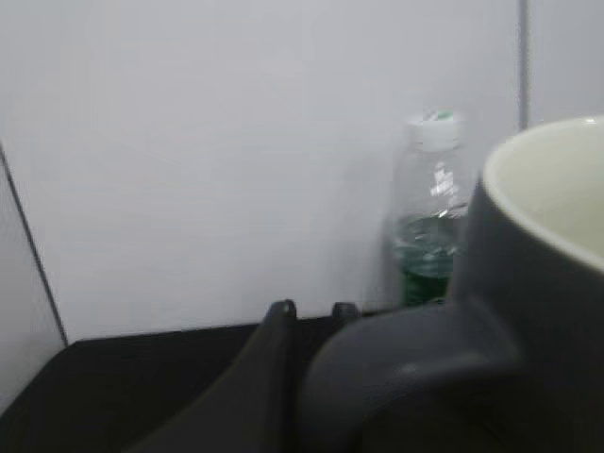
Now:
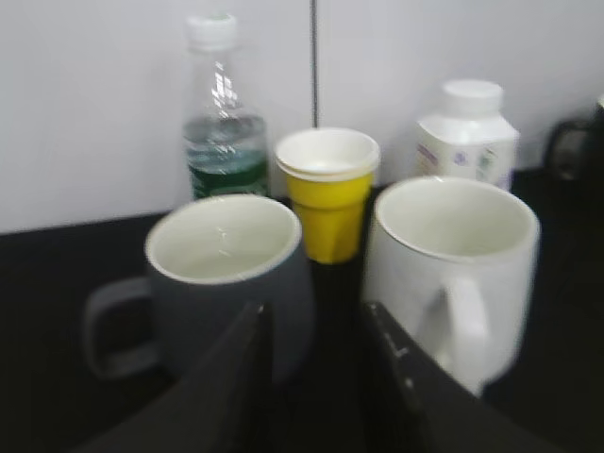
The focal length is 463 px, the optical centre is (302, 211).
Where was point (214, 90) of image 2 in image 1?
[433, 189]
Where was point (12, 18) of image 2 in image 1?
[236, 129]
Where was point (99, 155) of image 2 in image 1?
[294, 252]
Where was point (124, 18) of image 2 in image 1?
[332, 124]
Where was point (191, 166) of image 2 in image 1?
[401, 267]
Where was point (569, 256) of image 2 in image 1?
out of view
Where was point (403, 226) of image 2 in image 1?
out of view
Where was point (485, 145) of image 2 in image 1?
out of view
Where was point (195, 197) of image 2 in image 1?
[403, 301]
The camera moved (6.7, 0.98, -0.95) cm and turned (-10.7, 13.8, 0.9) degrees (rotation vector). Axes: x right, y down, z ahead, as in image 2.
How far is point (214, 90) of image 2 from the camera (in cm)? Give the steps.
Same point in image 1: (433, 189)
Lens distortion: small
Without the rotation = (433, 189) rotated by (10.7, -13.8, -0.9) degrees = (319, 101)
Shift in x = 319 - 214 = 105 px
Pixels from centre = 319 - 302 = 17 px
Depth = (focal length × move right - pixels from centre × move ahead) / shift = (463 × 6.7 - 17 × (-0.95)) / 105 = (3102.1 - (-16.15)) / 105 = 3118.25 / 105 = 29.7 cm
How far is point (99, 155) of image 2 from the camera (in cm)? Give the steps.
Same point in image 1: (294, 252)
Lens distortion: small
Without the rotation = (294, 252) rotated by (10.7, -13.8, -0.9) degrees = (179, 166)
Shift in x = 179 - 99 = 80 px
Pixels from centre = 179 - 302 = -123 px
Depth = (focal length × move right - pixels from centre × move ahead) / shift = (463 × 6.7 - (-123) × (-0.95)) / 80 = (3102.1 - 116.85) / 80 = 2985.25 / 80 = 37.3 cm
